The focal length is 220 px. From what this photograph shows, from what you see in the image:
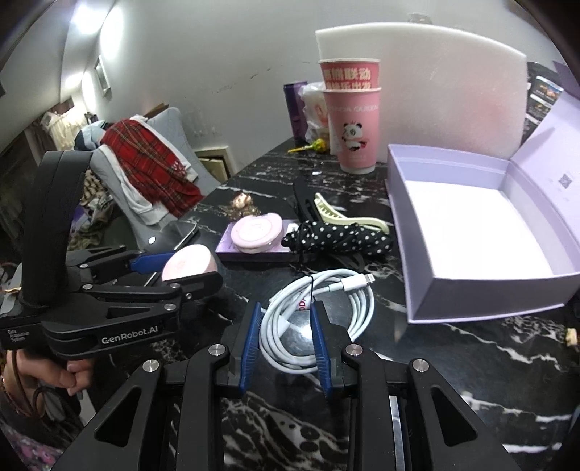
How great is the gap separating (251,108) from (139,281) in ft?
2.312

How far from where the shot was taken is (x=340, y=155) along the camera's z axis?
1.039ft

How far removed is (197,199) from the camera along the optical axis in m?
0.857

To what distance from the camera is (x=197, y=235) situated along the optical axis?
11.38 inches

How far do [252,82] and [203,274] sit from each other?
726 mm

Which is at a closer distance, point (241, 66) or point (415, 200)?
point (415, 200)

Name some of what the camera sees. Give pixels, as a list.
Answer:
- white cable (270, 331)

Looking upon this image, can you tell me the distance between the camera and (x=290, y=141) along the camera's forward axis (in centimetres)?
49.6

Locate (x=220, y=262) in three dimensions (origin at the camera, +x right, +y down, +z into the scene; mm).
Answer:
(-73, 17, 241)

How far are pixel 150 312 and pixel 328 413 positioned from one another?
0.127 meters

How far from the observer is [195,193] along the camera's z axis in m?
0.847

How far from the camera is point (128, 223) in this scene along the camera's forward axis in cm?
76.8

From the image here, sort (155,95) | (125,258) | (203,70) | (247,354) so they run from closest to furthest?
(247,354)
(125,258)
(203,70)
(155,95)

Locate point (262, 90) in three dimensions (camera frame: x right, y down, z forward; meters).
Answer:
(-0.076, -0.518, 0.605)

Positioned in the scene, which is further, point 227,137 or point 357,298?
point 227,137

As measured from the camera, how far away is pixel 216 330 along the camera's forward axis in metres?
0.181

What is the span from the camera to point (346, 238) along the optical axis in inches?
7.53

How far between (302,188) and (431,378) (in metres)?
0.200
